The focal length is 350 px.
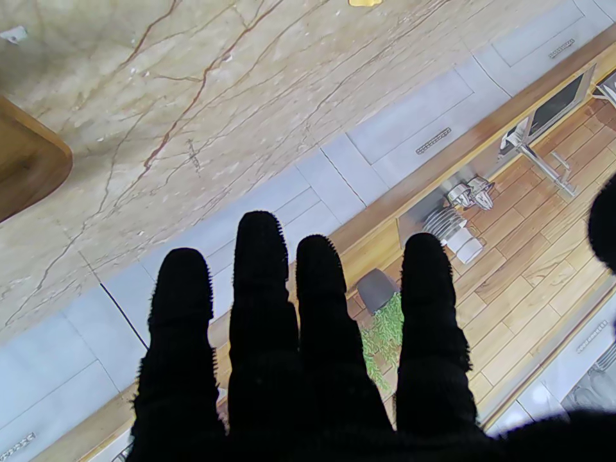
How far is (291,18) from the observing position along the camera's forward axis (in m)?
0.211

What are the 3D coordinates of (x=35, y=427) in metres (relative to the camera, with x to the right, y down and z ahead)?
(-0.306, 0.221, 0.414)

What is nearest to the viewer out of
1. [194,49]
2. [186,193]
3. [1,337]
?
[194,49]

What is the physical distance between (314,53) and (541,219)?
1.531 ft

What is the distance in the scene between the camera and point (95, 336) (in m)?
0.443

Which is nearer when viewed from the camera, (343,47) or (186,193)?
(343,47)

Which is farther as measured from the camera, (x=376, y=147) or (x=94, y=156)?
(x=376, y=147)

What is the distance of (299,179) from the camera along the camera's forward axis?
525mm

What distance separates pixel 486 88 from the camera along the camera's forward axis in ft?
1.966

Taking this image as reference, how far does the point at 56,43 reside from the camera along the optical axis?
14.1 centimetres

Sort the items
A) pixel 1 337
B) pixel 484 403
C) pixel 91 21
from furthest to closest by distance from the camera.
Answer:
pixel 484 403, pixel 1 337, pixel 91 21

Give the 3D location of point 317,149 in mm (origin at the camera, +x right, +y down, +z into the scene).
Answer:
(16, -119, 511)

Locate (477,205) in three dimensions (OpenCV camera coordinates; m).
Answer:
(0.267, -0.040, 0.531)

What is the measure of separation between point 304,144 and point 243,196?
0.114 metres

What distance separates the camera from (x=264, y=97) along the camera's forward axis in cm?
27.9

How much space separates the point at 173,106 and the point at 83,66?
0.064m

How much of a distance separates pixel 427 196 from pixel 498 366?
0.859ft

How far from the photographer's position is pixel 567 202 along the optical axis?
539 millimetres

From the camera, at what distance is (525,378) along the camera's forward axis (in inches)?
18.15

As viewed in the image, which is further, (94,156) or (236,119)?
(236,119)

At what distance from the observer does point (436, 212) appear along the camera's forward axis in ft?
1.728

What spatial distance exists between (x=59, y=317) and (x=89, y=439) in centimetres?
14.4

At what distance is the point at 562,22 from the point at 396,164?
0.500 m
